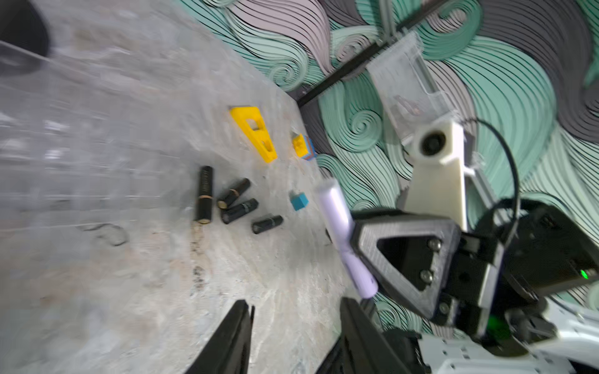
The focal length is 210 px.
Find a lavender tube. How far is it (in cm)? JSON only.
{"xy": [329, 195], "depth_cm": 12.5}
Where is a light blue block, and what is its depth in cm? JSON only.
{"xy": [300, 200], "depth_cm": 50.5}
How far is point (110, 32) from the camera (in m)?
0.285
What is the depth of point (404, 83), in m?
0.641
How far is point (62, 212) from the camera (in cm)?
18.2
